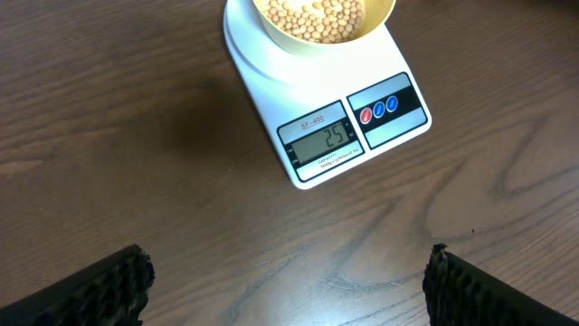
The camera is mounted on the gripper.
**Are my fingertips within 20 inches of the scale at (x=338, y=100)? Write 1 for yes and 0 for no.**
1

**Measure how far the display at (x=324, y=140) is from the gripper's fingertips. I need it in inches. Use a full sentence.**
The Euclidean distance from the gripper fingertips to the display at (x=324, y=140) is 7.3 inches.

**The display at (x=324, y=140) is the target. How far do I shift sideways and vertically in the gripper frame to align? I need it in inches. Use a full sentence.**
Aligning the claw with the display at (x=324, y=140) in the gripper's own frame takes 1.2 inches to the right and 1.1 inches down.

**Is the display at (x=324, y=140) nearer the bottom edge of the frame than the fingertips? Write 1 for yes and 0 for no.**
0.

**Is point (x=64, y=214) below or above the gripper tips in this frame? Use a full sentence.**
Point (x=64, y=214) appears above the gripper tips in the frame.

